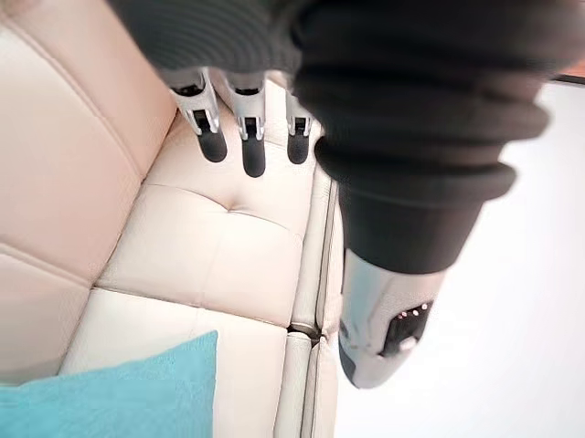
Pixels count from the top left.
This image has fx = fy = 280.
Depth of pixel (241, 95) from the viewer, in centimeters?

around 15.0 centimeters

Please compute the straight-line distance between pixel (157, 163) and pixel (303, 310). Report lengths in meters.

around 0.475 meters

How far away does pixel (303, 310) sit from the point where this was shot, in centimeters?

around 67.7 centimeters

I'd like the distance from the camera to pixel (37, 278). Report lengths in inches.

around 14.4 inches

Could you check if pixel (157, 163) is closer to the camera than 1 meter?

yes

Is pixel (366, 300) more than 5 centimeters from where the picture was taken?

yes

